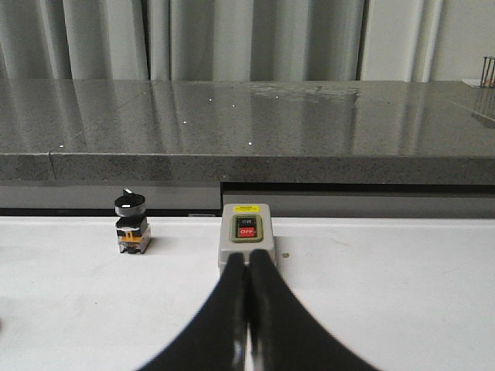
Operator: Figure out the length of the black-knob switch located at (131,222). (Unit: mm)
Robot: 74mm
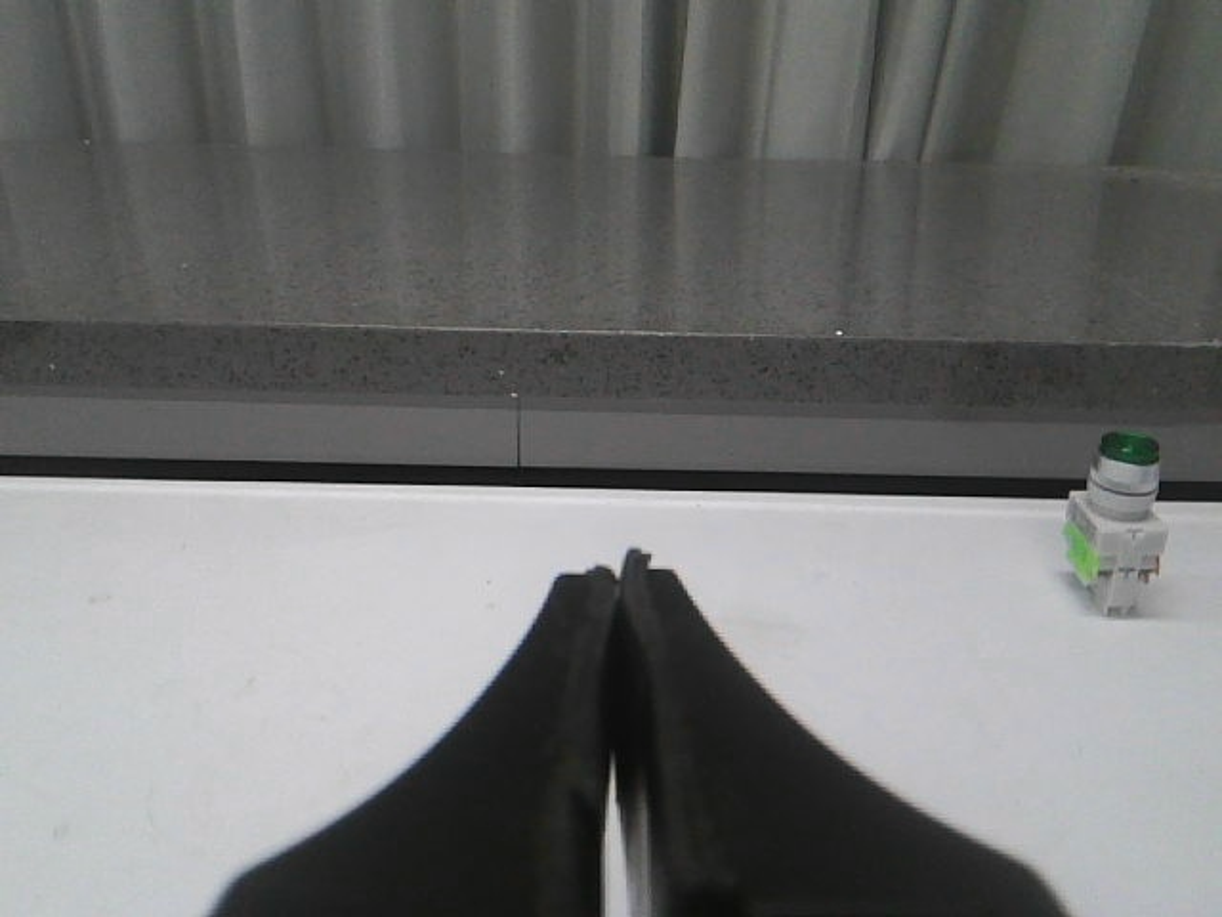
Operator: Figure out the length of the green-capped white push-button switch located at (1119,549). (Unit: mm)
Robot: 86mm
